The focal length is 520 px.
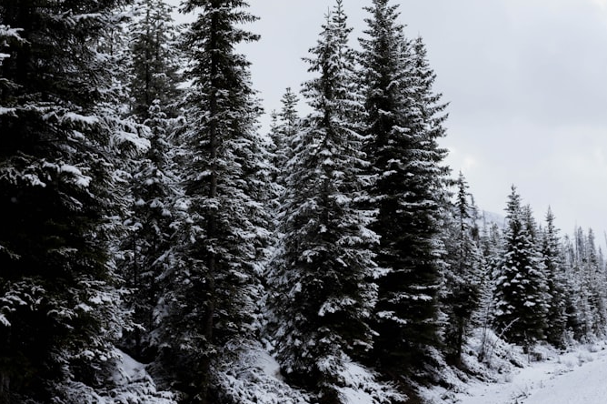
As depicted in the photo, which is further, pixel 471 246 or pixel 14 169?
pixel 471 246

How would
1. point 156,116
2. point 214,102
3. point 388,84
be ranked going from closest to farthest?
1. point 214,102
2. point 156,116
3. point 388,84

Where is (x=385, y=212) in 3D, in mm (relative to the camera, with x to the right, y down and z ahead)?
(4065, 484, 26221)

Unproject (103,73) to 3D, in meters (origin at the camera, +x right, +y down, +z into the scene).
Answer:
(-4.35, -2.79, 11.09)

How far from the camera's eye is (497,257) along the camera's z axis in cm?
5296

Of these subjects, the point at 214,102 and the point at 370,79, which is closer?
the point at 214,102

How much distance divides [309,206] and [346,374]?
289 inches

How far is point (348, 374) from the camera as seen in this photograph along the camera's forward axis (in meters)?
22.8

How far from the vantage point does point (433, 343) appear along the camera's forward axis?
1020 inches

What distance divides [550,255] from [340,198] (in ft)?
140

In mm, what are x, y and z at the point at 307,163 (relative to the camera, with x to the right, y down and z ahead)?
(167, -1665, 22278)

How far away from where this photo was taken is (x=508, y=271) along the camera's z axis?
47531mm

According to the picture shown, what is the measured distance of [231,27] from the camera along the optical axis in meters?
17.8

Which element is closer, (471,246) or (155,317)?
(155,317)

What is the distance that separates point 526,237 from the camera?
46942mm

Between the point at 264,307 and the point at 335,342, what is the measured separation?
14.4 feet

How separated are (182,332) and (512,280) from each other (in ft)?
123

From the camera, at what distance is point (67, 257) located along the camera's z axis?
1002cm

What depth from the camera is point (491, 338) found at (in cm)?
4112

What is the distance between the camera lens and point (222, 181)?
58.3 ft

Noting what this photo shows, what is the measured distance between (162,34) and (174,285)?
14.1 metres

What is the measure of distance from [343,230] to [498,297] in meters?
31.3

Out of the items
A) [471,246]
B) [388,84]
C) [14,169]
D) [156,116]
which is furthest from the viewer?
[471,246]
